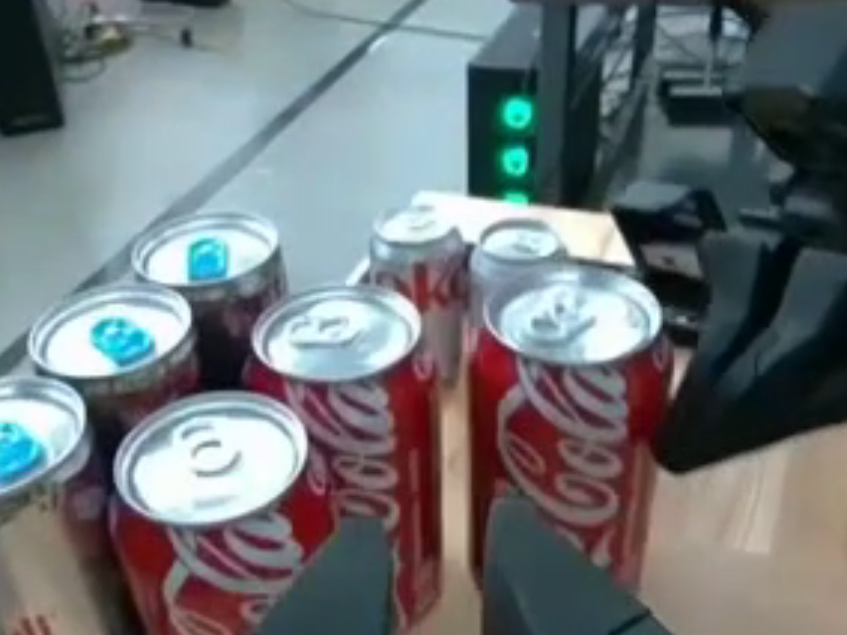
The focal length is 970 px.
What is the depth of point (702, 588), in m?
0.368
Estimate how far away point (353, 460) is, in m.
0.295
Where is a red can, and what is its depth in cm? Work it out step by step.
Location: (574, 347)
Edge pixels: (469, 417), (657, 428)
Size in the image = √((657 - 469)² + (428 - 417)²) = 188 px
Physical size ≈ 5.9 cm
Depth = focal length · physical size / size in the image = 970 · 5.9 / 188 = 30.4 cm
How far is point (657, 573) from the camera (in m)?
0.377
